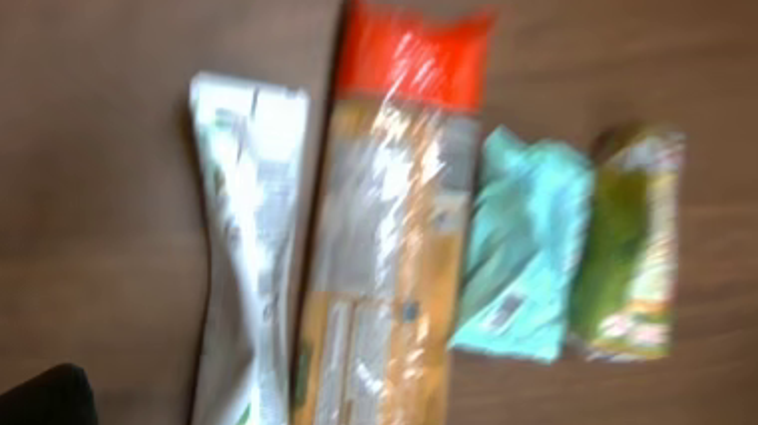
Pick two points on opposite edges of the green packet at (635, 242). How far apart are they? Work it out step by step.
Real size ≈ 5.0 cm
Opposite edges: (587, 239), (674, 246)
Size in the image = √((674 - 587)² + (246 - 239)²) = 87 px
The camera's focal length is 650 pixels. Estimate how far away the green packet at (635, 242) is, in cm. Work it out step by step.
Depth = focal length × real size / size in the image = 650 × 5.0 / 87 = 37.4 cm
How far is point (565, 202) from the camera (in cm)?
36.9
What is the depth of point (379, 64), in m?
0.34
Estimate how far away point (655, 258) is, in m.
0.37
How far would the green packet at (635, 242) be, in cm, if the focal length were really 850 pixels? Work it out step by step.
Depth = focal length × real size / size in the image = 850 × 5.0 / 87 = 48.9 cm
